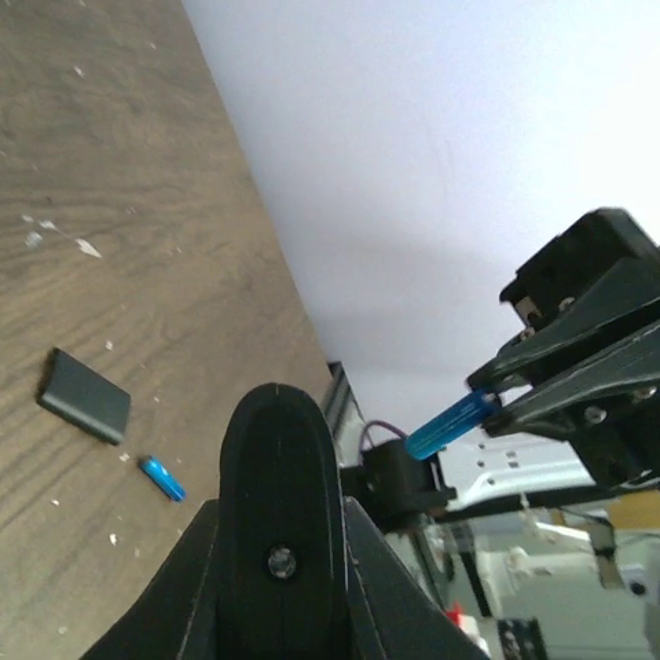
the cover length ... 2.5 inches.
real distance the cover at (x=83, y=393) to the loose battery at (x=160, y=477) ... 3.4 inches.
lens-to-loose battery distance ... 14.6 inches.
